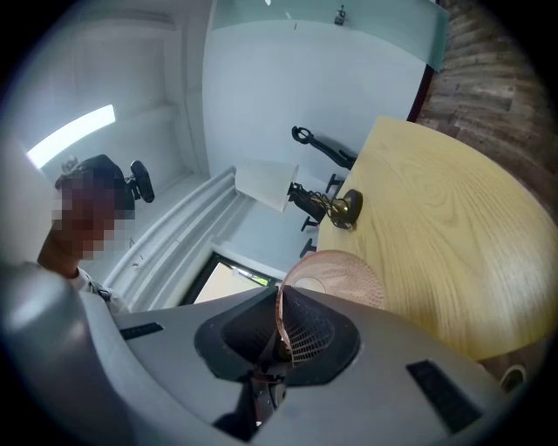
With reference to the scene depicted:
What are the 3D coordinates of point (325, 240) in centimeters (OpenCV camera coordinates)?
(20.3, 8.4, 56.1)

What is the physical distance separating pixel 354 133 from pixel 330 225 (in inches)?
46.30

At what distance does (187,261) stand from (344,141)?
7.121ft

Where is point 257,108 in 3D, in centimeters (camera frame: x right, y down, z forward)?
(-24.3, -125.3, 117.8)

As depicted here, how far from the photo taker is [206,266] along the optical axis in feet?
5.06

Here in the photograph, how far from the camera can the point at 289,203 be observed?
6.326ft

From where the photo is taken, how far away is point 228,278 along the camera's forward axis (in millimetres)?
1687

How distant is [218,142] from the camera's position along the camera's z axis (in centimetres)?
160.2

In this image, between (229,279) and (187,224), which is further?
(229,279)

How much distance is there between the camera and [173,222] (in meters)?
1.20

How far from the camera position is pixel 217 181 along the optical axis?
160.2 cm

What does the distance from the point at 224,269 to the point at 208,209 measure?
87.4 centimetres

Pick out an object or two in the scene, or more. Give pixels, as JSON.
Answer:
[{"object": "bright strip light", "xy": [70, 134]}]

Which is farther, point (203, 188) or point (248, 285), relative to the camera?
point (248, 285)

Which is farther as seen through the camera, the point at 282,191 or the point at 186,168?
the point at 186,168

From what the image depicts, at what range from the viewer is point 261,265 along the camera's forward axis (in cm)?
144.8

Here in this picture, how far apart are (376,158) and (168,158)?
2891 mm

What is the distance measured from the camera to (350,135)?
3.644 feet
